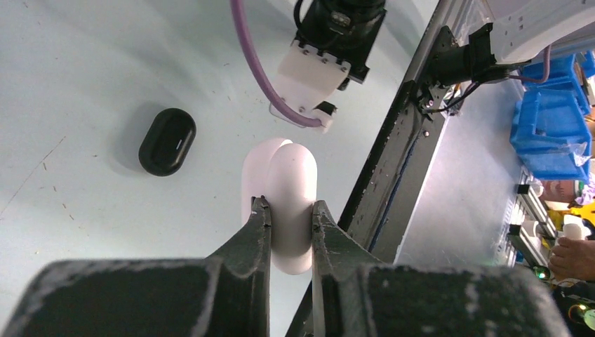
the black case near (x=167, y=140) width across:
39 mm.
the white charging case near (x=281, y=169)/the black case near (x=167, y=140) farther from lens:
The black case.
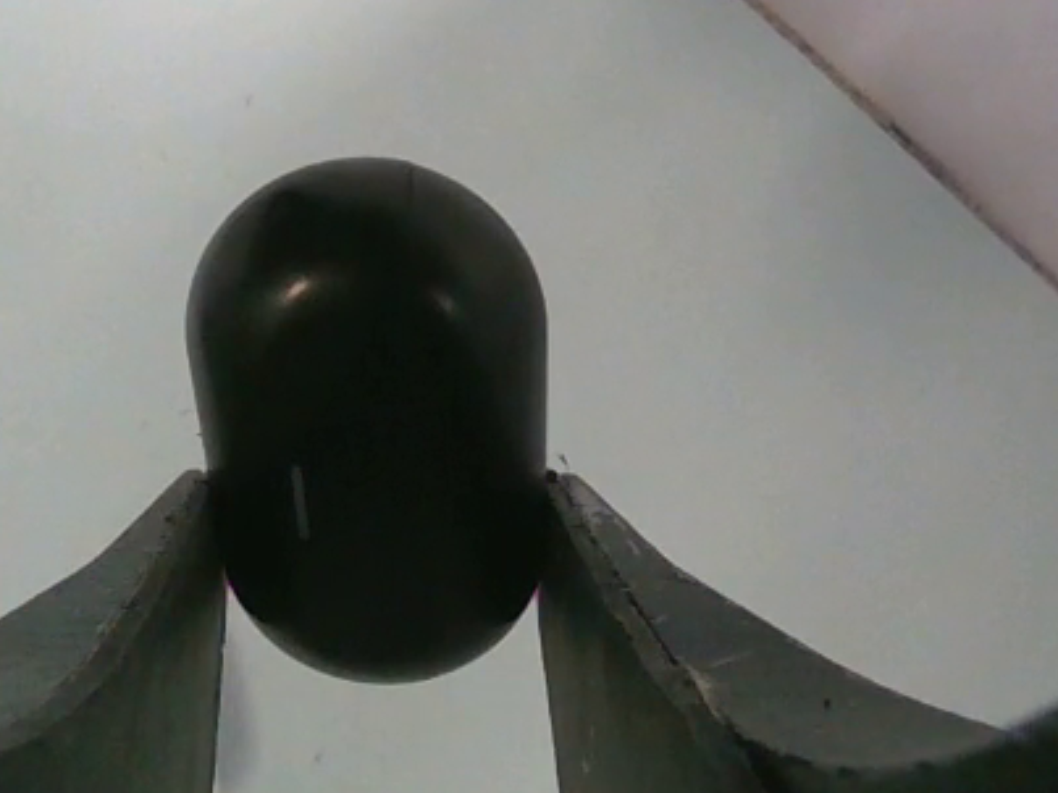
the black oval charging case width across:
38 mm.
